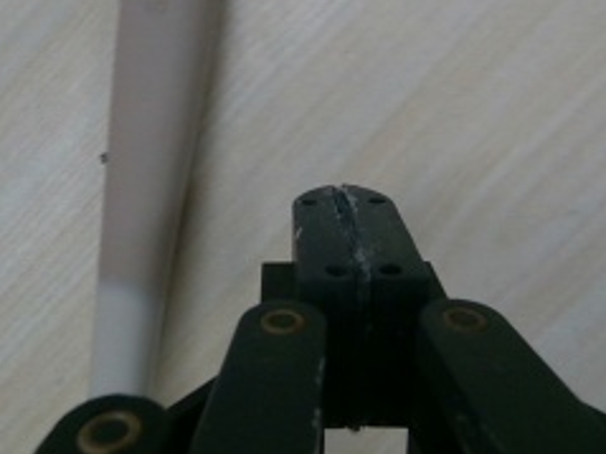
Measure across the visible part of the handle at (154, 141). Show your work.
Actual span ≈ 2.1 cm
Opposite edges: (110, 136), (195, 146)
Span in the image = √((195 - 110)² + (146 - 136)²) = 86 px
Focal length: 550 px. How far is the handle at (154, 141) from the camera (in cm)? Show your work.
Depth = focal length · actual span / span in the image = 550 · 2.1 / 86 = 13.4 cm
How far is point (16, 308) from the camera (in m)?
0.14
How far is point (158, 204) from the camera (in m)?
0.13
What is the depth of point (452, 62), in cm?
14.5
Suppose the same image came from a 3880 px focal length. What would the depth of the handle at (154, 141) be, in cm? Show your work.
Depth = focal length · actual span / span in the image = 3880 · 2.1 / 86 = 94.7 cm
